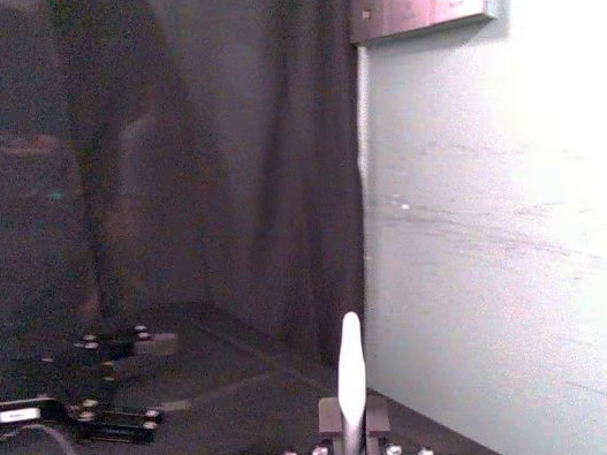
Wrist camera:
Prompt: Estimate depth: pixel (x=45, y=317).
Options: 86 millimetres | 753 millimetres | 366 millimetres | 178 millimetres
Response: 753 millimetres

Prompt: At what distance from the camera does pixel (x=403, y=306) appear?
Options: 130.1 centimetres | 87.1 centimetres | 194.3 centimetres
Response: 87.1 centimetres

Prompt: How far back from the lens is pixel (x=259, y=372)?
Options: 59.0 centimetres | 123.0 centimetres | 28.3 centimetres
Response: 59.0 centimetres

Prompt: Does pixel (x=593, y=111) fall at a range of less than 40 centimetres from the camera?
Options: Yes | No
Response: No

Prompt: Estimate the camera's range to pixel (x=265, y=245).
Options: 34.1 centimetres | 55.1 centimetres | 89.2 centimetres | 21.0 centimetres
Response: 89.2 centimetres

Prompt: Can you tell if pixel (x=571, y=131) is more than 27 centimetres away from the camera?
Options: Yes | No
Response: Yes

